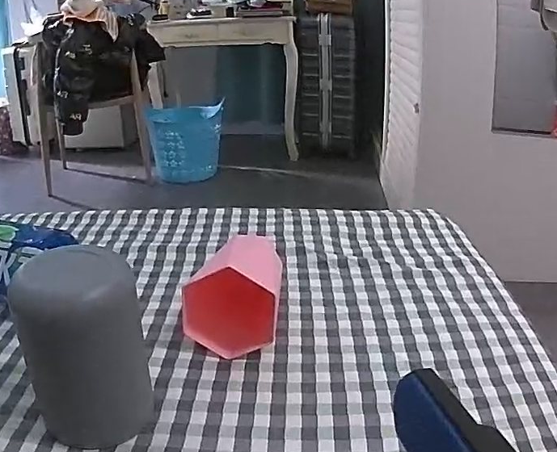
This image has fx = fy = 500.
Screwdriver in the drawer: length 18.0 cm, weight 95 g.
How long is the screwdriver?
18.0 cm
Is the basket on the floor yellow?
No, the basket on the floor is blue.
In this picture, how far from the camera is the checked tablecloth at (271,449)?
Roughly 0.26 m
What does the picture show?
A room with a grey cylindrical object and a pink hexagonal container on a checked cloth, with a chair, a desk and a blue basket behind.
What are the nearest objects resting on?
A black and white checked cloth
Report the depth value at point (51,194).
Roughly 2.05 m
